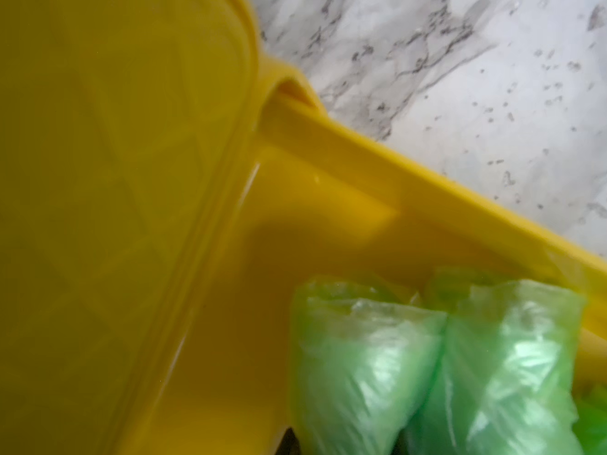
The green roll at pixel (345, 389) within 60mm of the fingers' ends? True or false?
true

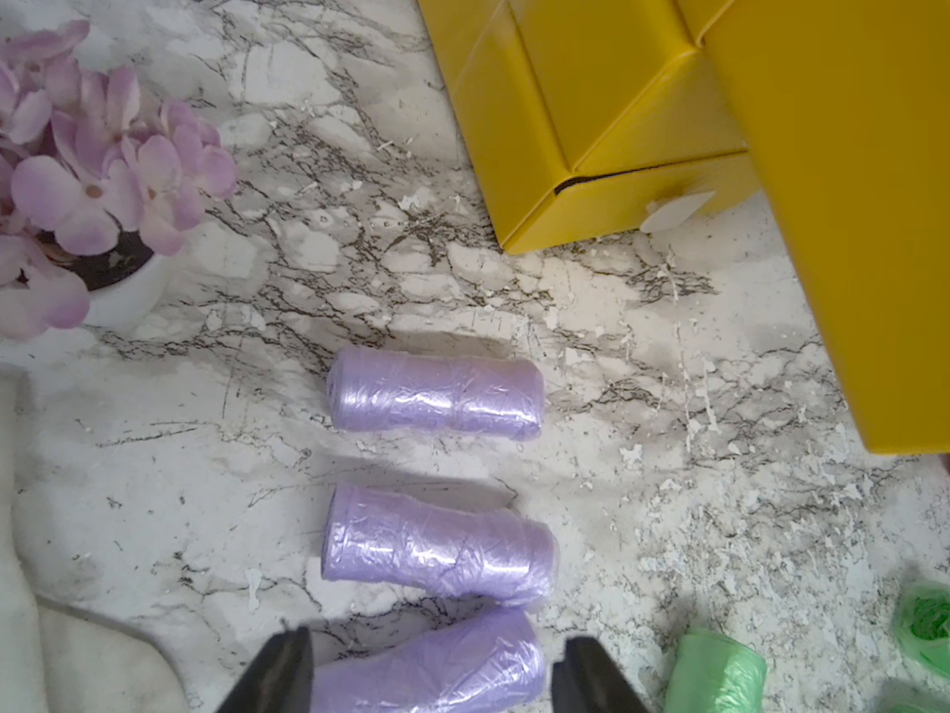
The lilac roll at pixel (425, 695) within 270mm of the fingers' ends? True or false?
true

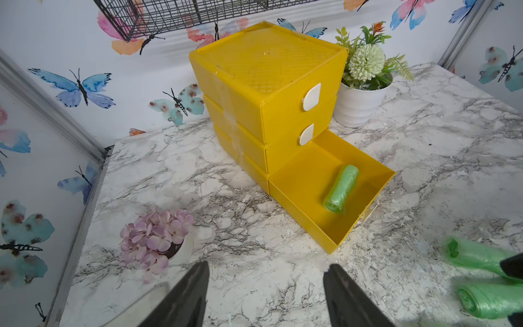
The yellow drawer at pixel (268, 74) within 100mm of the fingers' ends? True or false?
false

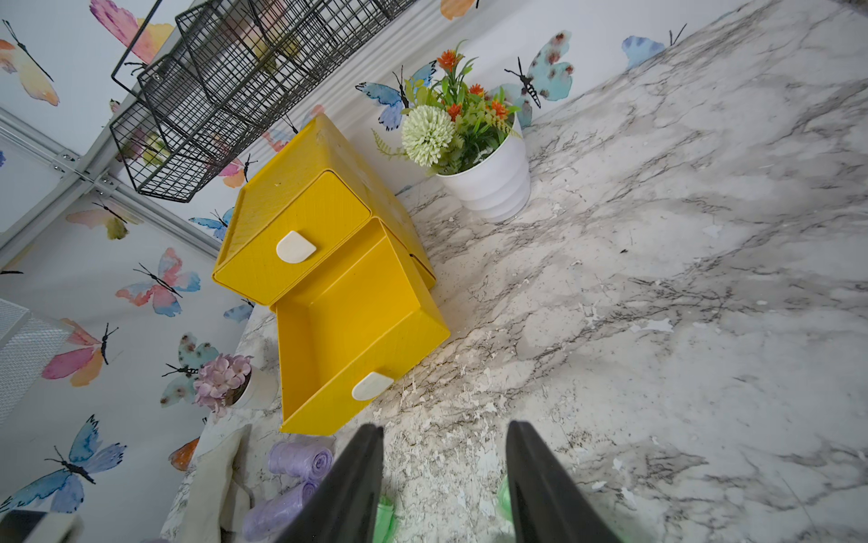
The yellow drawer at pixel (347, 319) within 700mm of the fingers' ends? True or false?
true

